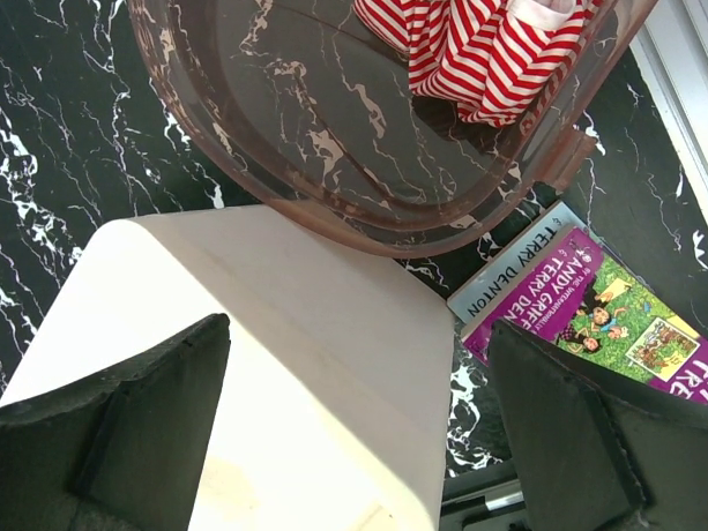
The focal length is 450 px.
the point at column 545, row 493 depth estimate: 4.0 in
depth at the point at column 109, row 488: 3.2 in
Distance (the point at column 369, row 292, the point at column 528, row 318): 5.8 in
the point at column 369, row 292 depth value: 11.7 in
